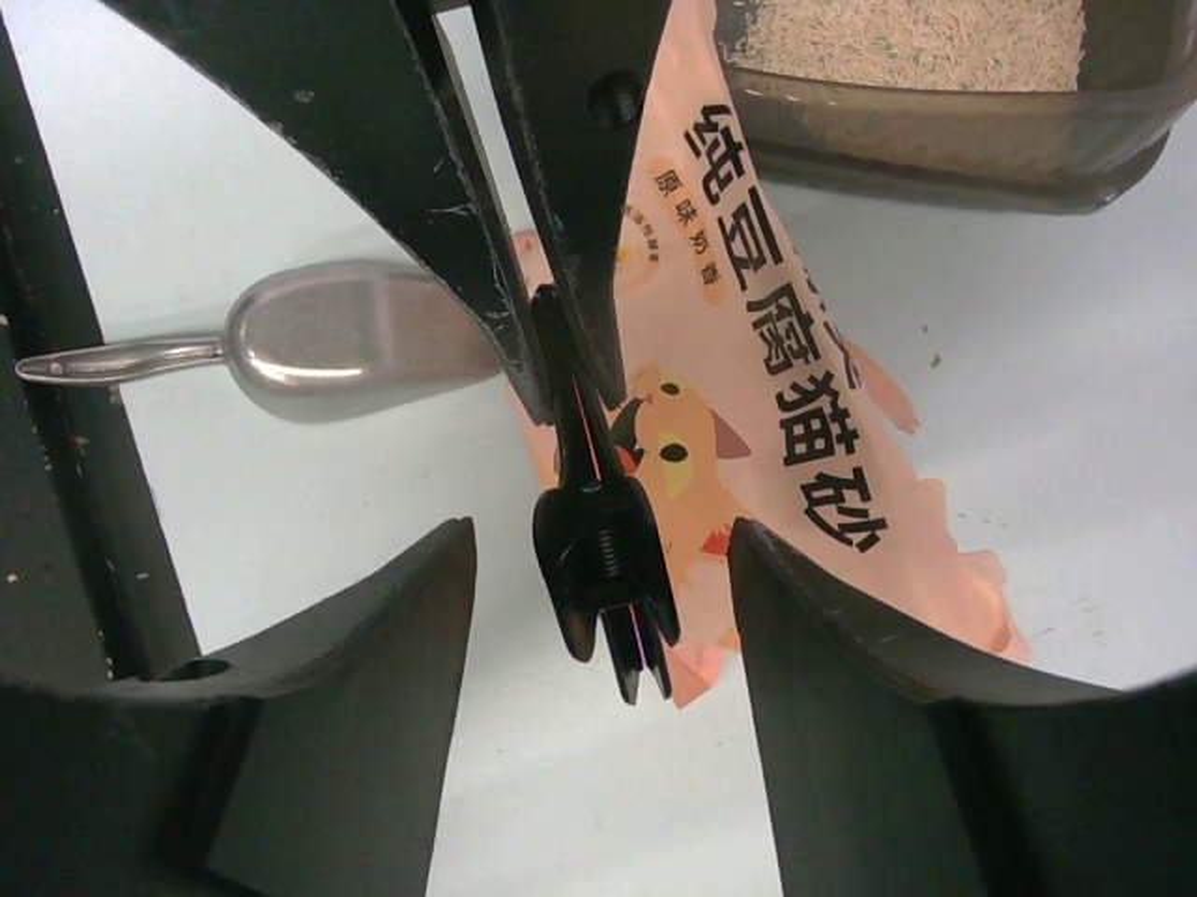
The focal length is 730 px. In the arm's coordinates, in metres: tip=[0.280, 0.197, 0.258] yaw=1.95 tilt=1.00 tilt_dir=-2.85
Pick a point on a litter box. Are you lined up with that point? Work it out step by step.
Litter box: pixel (1067, 154)
Spot straight below the gripper: (600, 535)
Offset right in the picture ≈ 0.242 m
Offset up in the picture ≈ 0.178 m
Picture right, in the arm's axes = (cos(yaw), sin(yaw)) = (cos(1.95), sin(1.95)) = (-0.370, 0.929)
Picture up, in the arm's axes = (-sin(yaw), cos(yaw)) = (-0.929, -0.370)
Move = offset right × picture right + offset up × picture up = 0.242 × (-0.370, 0.929) + 0.178 × (-0.929, -0.370) = (-0.255, 0.159) m
Goal = tip + move = (0.280, 0.197) + (-0.255, 0.159) = (0.025, 0.356) m
Length of the move = √((-0.255)² + 0.159²) = 0.301 m
Lined up (within 0.02 m)? 0.301 ≥ 0.02, so no
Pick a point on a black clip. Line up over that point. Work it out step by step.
Black clip: pixel (601, 555)
Spot straight below the gripper: (600, 535)
Offset right in the picture ≈ 0.000 m
Offset up in the picture ≈ -0.003 m
Picture right, in the arm's axes = (cos(yaw), sin(yaw)) = (cos(1.95), sin(1.95)) = (-0.370, 0.929)
Picture up, in the arm's axes = (-sin(yaw), cos(yaw)) = (-0.929, -0.370)
Move = offset right × picture right + offset up × picture up = 0.000 × (-0.370, 0.929) + (-0.003) × (-0.929, -0.370) = (0.003, 0.001) m
Goal = tip + move = (0.280, 0.197) + (0.003, 0.001) = (0.283, 0.198) m
Length of the move = √(0.003² + 0.001²) = 0.003 m
Lined up before moving (within 0.02 m)? 0.003 < 0.02, so yes
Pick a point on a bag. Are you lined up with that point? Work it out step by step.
Bag: pixel (758, 415)
Spot straight below the gripper: (600, 535)
Offset right in the picture ≈ 0.067 m
Offset up in the picture ≈ 0.040 m
Picture right, in the arm's axes = (cos(yaw), sin(yaw)) = (cos(1.95), sin(1.95)) = (-0.370, 0.929)
Picture up, in the arm's axes = (-sin(yaw), cos(yaw)) = (-0.929, -0.370)
Move = offset right × picture right + offset up × picture up = 0.067 × (-0.370, 0.929) + 0.040 × (-0.929, -0.370) = (-0.062, 0.047) m
Goal = tip + move = (0.280, 0.197) + (-0.062, 0.047) = (0.218, 0.244) m
Length of the move = √((-0.062)² + 0.047²) = 0.078 m
Lined up (within 0.02 m)? 0.078 ≥ 0.02, so no
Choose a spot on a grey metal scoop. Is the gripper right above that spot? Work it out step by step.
Grey metal scoop: pixel (333, 341)
Spot straight below the gripper: (600, 535)
Offset right in the picture ≈ -0.104 m
Offset up in the picture ≈ 0.091 m
Picture right, in the arm's axes = (cos(yaw), sin(yaw)) = (cos(1.95), sin(1.95)) = (-0.370, 0.929)
Picture up, in the arm's axes = (-sin(yaw), cos(yaw)) = (-0.929, -0.370)
Move = offset right × picture right + offset up × picture up = -0.104 × (-0.370, 0.929) + 0.091 × (-0.929, -0.370) = (-0.046, -0.130) m
Goal = tip + move = (0.280, 0.197) + (-0.046, -0.130) = (0.234, 0.067) m
Length of the move = √((-0.046)² + (-0.130)²) = 0.138 m
Lined up (within 0.02 m)? 0.138 ≥ 0.02, so no
